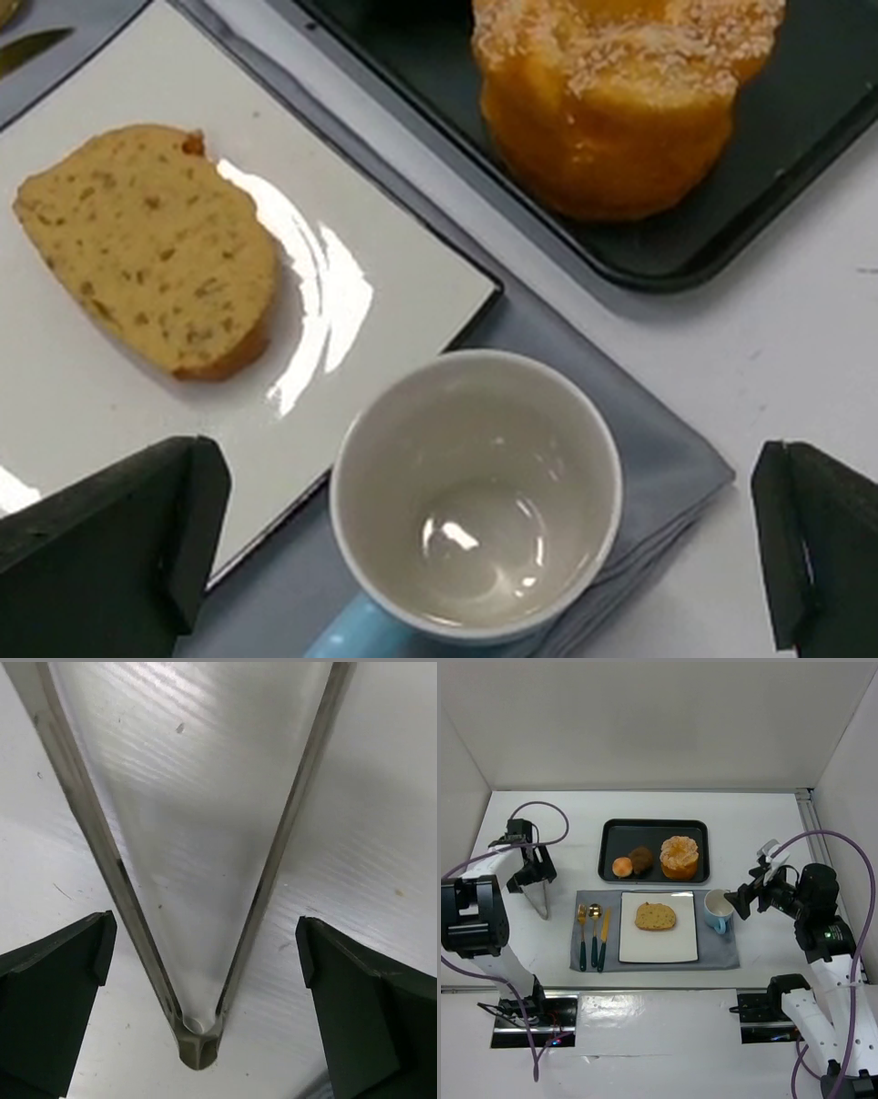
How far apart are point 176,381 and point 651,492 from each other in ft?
0.618

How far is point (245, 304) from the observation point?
1.246ft

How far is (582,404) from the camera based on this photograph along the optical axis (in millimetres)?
282

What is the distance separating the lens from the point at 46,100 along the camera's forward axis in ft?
1.441

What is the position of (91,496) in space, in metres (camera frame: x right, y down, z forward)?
(-0.042, 0.021, 0.123)

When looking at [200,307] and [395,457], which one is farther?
[200,307]

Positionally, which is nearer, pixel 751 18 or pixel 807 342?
pixel 751 18

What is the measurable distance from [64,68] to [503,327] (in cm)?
23.8

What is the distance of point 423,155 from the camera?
0.436 meters

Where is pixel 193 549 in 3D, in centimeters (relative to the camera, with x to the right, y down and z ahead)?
(-3.6, 3.3, 14.9)

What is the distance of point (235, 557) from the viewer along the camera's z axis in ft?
1.176

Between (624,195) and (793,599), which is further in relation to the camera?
(624,195)

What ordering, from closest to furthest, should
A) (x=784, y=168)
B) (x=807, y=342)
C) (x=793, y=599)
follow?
(x=793, y=599) < (x=807, y=342) < (x=784, y=168)

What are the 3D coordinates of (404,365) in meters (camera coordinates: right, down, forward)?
(-0.012, 0.014, 0.381)

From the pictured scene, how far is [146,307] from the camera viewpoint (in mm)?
383

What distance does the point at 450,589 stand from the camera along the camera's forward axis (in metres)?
0.351

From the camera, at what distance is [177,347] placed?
37.7 cm

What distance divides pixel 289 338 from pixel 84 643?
28.0 centimetres

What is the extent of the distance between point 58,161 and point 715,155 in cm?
27.7

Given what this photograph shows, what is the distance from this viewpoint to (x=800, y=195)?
1.375 ft

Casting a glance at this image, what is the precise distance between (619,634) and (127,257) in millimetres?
235

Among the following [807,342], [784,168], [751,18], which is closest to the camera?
[751,18]

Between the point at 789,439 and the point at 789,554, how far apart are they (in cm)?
26.1
